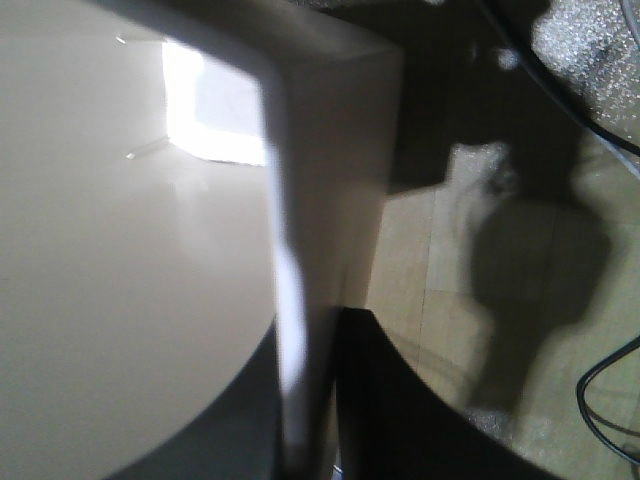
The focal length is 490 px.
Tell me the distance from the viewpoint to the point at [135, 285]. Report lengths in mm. It's about 304 millimeters away.
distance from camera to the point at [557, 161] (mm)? Somewhere near 551 millimeters.
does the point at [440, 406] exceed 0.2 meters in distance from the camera no
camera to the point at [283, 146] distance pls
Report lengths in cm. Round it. It's roughly 7 centimeters from the lens.
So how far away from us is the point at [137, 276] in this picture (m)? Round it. Around 0.32 meters.
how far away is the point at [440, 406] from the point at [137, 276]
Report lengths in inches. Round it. approx 11 inches
